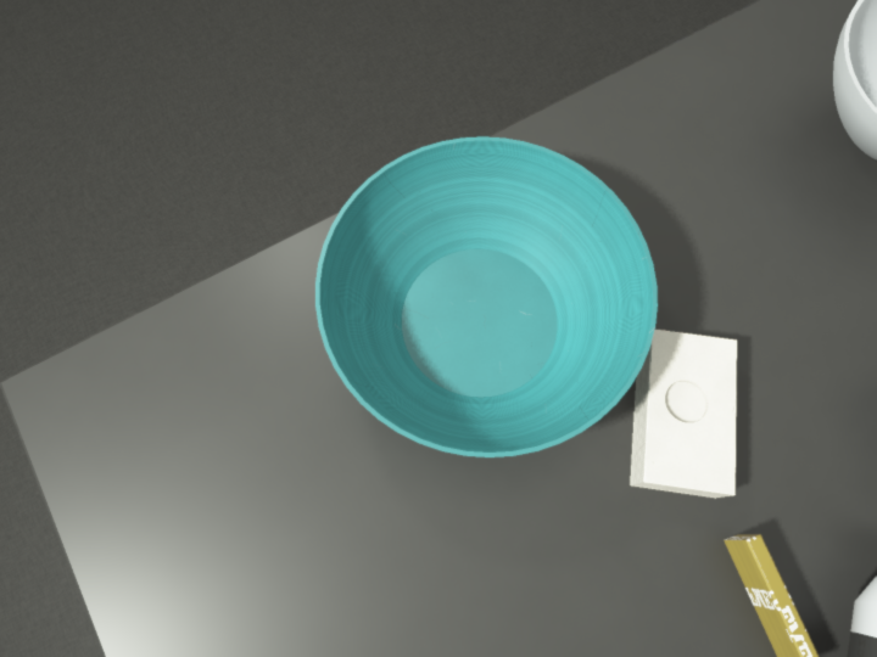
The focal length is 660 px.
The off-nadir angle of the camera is 17°.
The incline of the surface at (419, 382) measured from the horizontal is 47°.
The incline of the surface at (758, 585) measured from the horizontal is 90°.
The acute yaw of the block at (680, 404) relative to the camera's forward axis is 9°.
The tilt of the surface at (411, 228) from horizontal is 52°.
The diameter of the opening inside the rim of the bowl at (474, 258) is 5.6 inches.
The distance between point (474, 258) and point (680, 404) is 4.8 inches.
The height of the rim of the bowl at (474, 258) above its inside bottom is 1.9 inches.
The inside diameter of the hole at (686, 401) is 0.8 inches.
